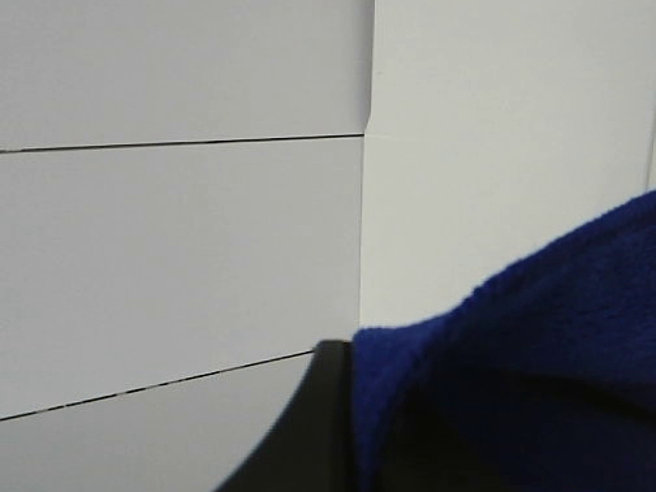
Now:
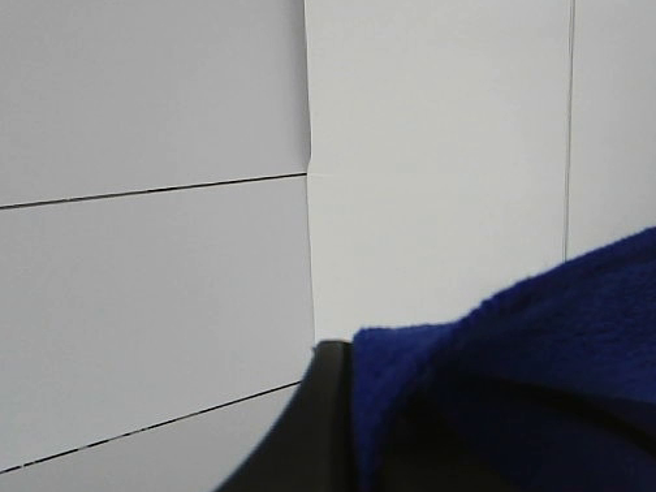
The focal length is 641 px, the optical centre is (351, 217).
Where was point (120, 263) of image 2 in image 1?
[175, 212]
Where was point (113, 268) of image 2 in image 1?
[168, 217]
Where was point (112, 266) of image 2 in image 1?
[167, 214]
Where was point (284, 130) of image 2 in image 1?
[344, 89]
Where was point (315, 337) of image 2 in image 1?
[358, 306]
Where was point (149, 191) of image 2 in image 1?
[206, 142]
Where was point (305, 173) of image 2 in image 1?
[362, 134]
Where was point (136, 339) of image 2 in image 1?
[186, 288]
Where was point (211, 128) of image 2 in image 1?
[271, 81]
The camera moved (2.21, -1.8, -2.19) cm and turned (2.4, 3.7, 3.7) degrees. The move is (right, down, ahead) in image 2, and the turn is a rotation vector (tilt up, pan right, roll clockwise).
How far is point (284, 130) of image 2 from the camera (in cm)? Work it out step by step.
In image 1: (344, 89)
Lens distortion: small
With the camera's turn undone = (344, 89) rotated by (-2.4, -3.7, -3.7) degrees = (295, 118)
Disparity in y = 118 − 130 = -12 px
Pixels from centre = 118 − 217 = -99 px
Depth = (focal length × move down − pixels from centre × move ahead) / disparity = (641 × (-1.8) − (-99) × (-2.19)) / (-12) = (-1153.8 − 216.81) / (-12) = -1370.61 / (-12) = 114.2 cm
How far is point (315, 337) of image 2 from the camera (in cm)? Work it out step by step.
In image 1: (358, 306)
Lens distortion: small
With the camera's turn undone = (358, 306) rotated by (-2.4, -3.7, -3.7) degrees = (323, 334)
Disparity in x = 323 − 315 = 8 px, too small to triangulate
Estimated depth ≈ 126.4 cm
